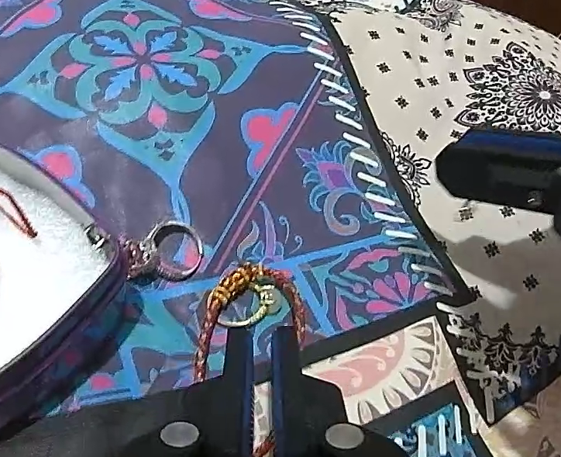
(1) Of the spot at pixel [242, 109] and the spot at pixel [341, 64], which has the smaller depth?
Solution: The spot at pixel [242, 109].
(2) camera to the spot at pixel [308, 204] longer than camera to the spot at pixel [9, 413]?
Solution: Yes.
(3) In three-dimensional space, how far apart are the spot at pixel [20, 453] and the spot at pixel [341, 64]?
Solution: Roughly 22.2 centimetres.
